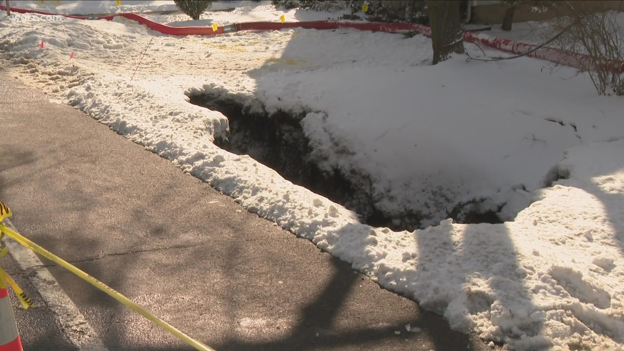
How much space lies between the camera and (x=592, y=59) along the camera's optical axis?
7.67 metres

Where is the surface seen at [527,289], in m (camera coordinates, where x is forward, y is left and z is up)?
(3.89, -1.29, -0.68)

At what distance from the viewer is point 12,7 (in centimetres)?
1686

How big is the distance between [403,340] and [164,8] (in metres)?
18.1

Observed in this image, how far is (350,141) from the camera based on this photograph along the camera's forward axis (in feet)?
24.6

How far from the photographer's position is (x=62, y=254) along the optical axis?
4516 millimetres

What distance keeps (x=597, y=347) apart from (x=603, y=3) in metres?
12.2

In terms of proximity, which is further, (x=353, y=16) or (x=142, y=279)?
(x=353, y=16)

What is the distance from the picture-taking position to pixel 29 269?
425 cm

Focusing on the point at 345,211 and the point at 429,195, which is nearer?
the point at 345,211

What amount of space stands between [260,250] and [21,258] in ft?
5.30

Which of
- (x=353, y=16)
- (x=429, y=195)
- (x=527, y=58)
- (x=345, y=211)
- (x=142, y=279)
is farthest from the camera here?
(x=353, y=16)

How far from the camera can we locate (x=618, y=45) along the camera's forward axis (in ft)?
27.9

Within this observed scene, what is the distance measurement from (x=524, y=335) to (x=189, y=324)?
1.88 meters

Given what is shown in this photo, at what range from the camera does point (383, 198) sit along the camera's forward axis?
281 inches

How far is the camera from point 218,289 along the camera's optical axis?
4125mm

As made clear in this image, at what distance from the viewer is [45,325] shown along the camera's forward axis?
3641 mm

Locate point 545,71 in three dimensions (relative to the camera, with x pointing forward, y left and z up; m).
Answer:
(8.74, -3.15, 1.39)

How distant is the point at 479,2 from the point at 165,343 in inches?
498

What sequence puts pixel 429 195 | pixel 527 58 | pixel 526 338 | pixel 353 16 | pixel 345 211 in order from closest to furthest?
pixel 526 338
pixel 345 211
pixel 429 195
pixel 527 58
pixel 353 16

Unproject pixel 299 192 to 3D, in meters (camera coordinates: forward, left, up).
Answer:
(5.54, 0.10, -0.15)

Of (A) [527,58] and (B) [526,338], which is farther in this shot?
(A) [527,58]

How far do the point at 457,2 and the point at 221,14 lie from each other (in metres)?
9.63
